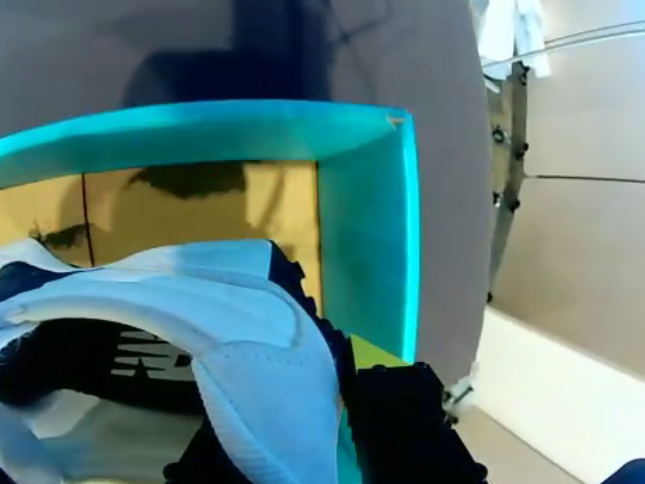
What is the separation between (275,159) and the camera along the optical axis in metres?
0.239

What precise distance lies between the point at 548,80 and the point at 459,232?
152.6cm

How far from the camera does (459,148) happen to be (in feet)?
1.014

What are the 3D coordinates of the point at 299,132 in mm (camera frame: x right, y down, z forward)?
(-12, -55, 144)

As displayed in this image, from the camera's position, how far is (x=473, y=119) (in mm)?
311

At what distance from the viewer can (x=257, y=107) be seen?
0.355 feet

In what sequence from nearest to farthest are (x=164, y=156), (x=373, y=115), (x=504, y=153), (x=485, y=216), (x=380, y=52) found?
(x=373, y=115) < (x=164, y=156) < (x=380, y=52) < (x=485, y=216) < (x=504, y=153)

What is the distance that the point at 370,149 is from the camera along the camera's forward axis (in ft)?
0.518

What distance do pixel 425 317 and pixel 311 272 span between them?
0.160m

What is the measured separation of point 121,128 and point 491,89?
1.683 metres

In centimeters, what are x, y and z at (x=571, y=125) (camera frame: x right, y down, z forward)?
(118.9, -53.1, 95.8)

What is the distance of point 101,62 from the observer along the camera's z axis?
177mm

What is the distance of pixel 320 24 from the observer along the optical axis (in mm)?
235

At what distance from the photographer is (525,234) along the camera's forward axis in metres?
1.205

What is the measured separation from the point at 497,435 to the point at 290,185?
178.6cm

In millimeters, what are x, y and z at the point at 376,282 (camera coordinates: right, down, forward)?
(32, 24, 172)

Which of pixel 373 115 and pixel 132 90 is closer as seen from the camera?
pixel 373 115

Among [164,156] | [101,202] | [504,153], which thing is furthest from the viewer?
[504,153]

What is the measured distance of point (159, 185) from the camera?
216mm

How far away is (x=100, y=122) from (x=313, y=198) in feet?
0.625

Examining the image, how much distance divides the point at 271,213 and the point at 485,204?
268 mm

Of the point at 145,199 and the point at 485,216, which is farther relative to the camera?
the point at 485,216
